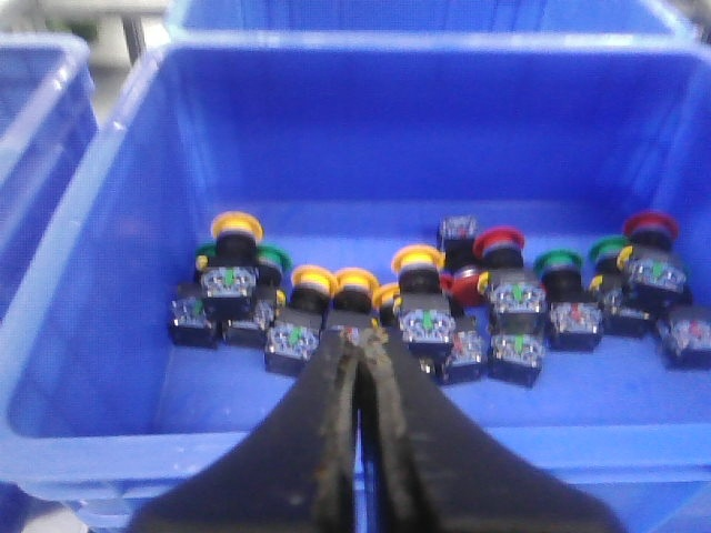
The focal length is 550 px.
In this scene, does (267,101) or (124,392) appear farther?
(267,101)

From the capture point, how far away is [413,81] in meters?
0.430

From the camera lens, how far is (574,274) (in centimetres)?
42.6

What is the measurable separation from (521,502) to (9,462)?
190 millimetres

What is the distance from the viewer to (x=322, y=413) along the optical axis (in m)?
0.080

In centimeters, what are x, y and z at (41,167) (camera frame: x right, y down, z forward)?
(-18.4, -4.5, 32.4)

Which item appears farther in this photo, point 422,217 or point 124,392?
point 422,217

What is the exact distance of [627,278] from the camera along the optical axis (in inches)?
15.99

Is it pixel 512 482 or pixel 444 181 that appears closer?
pixel 512 482

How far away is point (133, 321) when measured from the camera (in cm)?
32.5

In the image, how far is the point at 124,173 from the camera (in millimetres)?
318

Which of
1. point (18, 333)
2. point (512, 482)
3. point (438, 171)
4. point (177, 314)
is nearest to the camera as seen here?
point (512, 482)

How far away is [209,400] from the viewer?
14.66 inches

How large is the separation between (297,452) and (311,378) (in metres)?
0.026

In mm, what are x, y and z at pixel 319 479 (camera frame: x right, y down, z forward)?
(-4, 26, 61)

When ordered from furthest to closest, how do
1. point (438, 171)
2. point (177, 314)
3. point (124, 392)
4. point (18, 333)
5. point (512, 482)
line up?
point (438, 171)
point (177, 314)
point (124, 392)
point (18, 333)
point (512, 482)

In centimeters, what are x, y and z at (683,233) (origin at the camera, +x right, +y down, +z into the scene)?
(26.7, -0.9, 45.1)

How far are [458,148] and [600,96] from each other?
118mm

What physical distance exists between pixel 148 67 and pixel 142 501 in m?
0.283

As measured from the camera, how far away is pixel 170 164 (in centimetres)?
40.0

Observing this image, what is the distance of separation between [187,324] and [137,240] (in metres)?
0.076

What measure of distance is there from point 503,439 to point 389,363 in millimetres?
119

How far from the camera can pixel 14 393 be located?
8.07 inches
